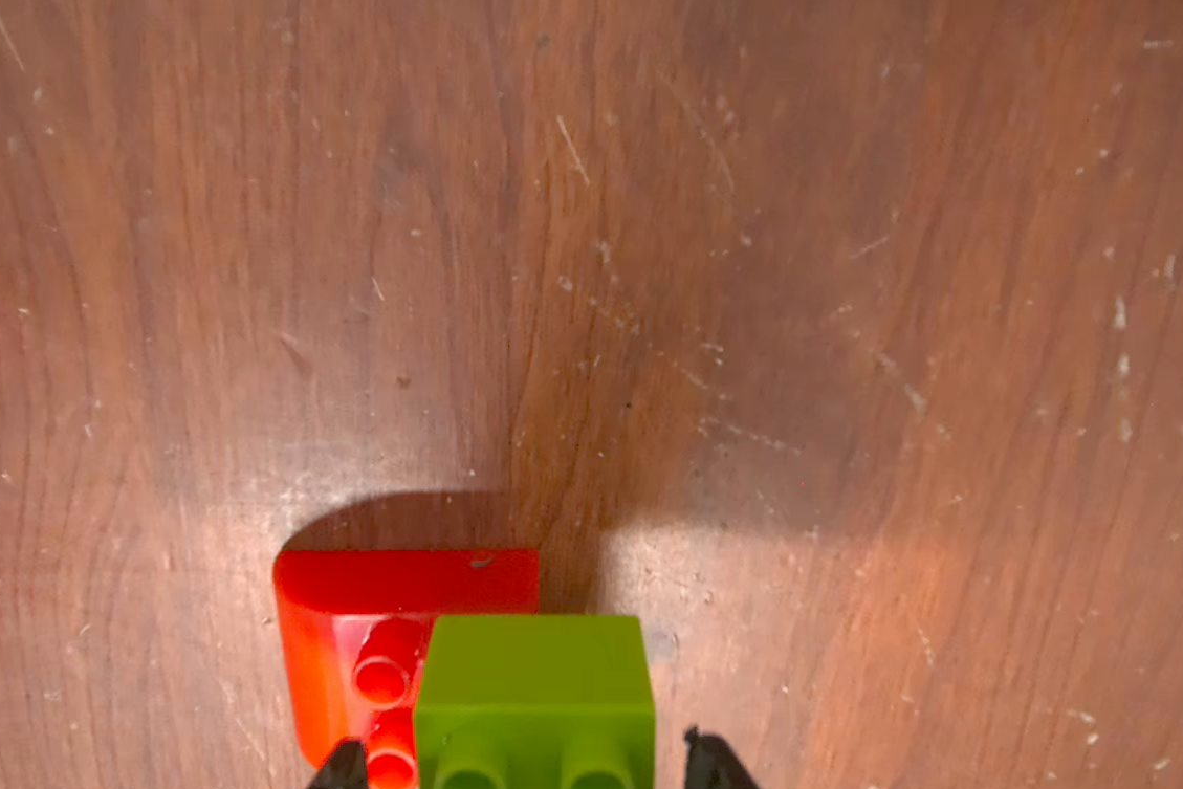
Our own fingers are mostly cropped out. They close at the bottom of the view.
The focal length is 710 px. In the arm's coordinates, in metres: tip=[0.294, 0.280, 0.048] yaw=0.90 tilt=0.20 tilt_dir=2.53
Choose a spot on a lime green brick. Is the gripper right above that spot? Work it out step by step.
Lime green brick: pixel (534, 743)
Where the gripper would land: (540, 782)
Gap right in the image ≈ 0.000 m
Gap up in the image ≈ 0.010 m
Image right, in the arm's axes = (cos(yaw), sin(yaw)) = (cos(0.90), sin(0.90)) = (0.622, 0.783)
Image up, in the arm's axes = (-sin(yaw), cos(yaw)) = (-0.783, 0.622)
Move = gap right × image right + gap up × image up = 0.000 × (0.622, 0.783) + 0.010 × (-0.783, 0.622) = (-0.008, 0.006) m
New position = tip + move = (0.294, 0.280) + (-0.008, 0.006) = (0.286, 0.286) m
Length of the move = √((-0.008)² + 0.006²) = 0.010 m
Lined up (within 0.02 m)? 0.010 < 0.02, so yes
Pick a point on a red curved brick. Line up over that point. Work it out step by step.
Red curved brick: pixel (349, 625)
Where the gripper would land: (540, 782)
Gap right in the image ≈ -0.031 m
Gap up in the image ≈ 0.009 m
Image right, in the arm's axes = (cos(yaw), sin(yaw)) = (cos(0.90), sin(0.90)) = (0.622, 0.783)
Image up, in the arm's axes = (-sin(yaw), cos(yaw)) = (-0.783, 0.622)
Move = gap right × image right + gap up × image up = -0.031 × (0.622, 0.783) + 0.009 × (-0.783, 0.622) = (-0.026, -0.019) m
New position = tip + move = (0.294, 0.280) + (-0.026, -0.019) = (0.268, 0.261) m
Length of the move = √((-0.026)² + (-0.019)²) = 0.032 m
Already lined up (within 0.02 m)? 0.032 ≥ 0.02, so no
